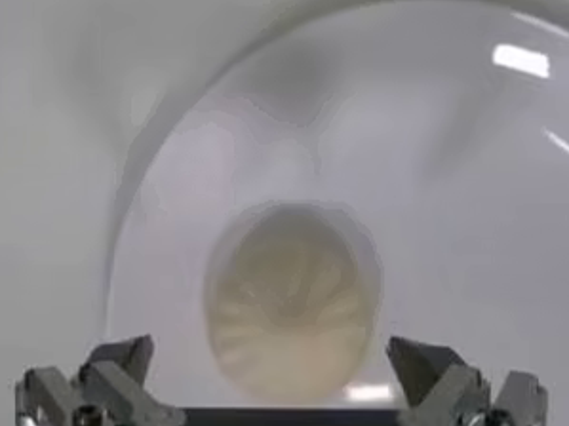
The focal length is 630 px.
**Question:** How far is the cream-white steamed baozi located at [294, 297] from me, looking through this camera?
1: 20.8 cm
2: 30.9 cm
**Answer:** 2

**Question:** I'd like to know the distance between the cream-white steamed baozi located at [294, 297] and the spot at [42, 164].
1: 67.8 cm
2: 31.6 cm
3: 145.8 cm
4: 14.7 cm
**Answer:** 4

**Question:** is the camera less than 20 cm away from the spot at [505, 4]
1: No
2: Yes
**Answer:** 1

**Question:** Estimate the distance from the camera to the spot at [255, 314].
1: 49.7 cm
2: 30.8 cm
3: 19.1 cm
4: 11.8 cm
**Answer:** 2

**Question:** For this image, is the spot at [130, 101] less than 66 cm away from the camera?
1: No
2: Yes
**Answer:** 2

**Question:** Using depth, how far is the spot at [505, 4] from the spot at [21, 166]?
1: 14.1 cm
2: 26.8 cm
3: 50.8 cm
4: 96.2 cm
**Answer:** 2

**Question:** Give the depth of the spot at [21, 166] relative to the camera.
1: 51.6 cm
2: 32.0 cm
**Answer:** 2

